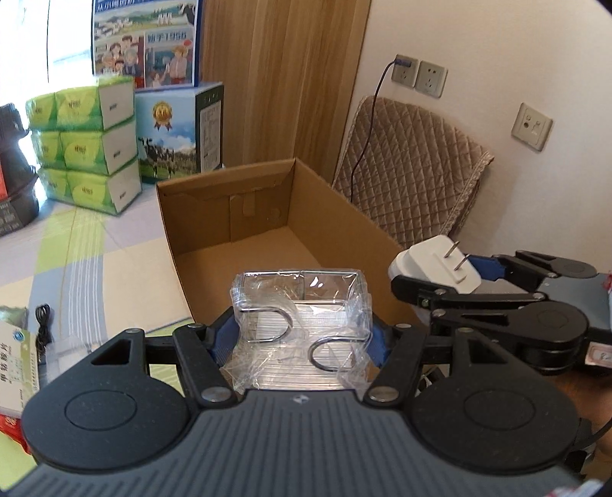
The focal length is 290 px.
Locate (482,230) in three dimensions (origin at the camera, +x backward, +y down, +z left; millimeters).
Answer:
(-629, -33, -469)

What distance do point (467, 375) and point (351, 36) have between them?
3.019ft

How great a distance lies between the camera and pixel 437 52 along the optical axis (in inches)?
21.97

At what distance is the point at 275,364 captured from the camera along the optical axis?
12.4 centimetres

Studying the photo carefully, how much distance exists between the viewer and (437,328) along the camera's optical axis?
5.24 inches

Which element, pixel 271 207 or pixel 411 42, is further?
pixel 411 42

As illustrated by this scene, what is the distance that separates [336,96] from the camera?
0.82 metres

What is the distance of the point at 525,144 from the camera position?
46.5cm

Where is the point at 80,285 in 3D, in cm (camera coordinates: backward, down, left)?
(-33.5, 6.4, 33.5)

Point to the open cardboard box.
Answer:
(245, 214)

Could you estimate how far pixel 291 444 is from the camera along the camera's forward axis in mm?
45

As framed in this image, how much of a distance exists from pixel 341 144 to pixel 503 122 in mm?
572

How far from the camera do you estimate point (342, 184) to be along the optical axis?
0.88 meters

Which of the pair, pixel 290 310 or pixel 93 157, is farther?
pixel 93 157

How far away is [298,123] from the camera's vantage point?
806mm

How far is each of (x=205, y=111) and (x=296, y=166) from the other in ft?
0.74

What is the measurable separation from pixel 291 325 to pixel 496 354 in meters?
0.09
